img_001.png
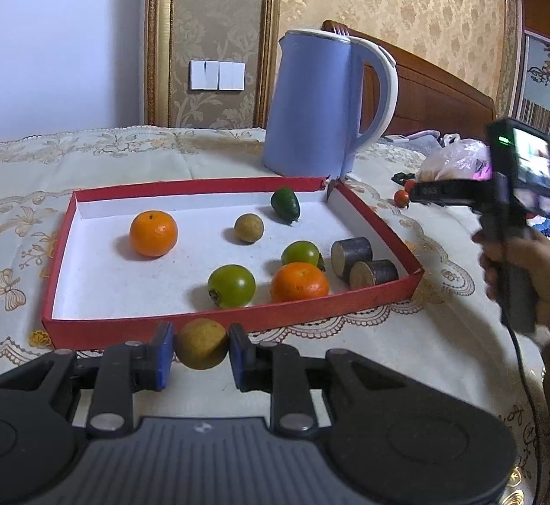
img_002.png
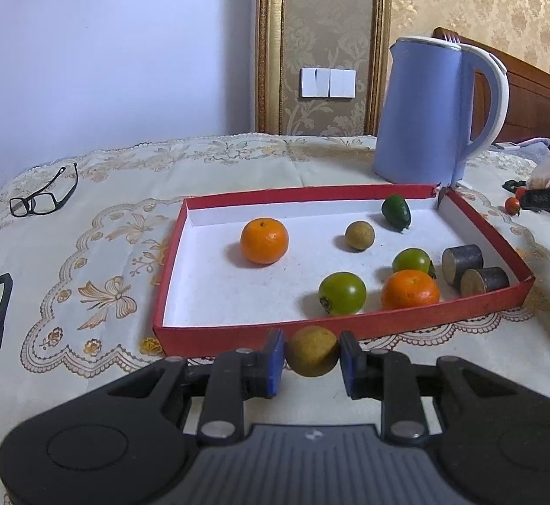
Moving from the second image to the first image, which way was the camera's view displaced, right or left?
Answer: right
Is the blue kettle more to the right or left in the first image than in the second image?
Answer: left
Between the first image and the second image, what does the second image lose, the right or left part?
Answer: right
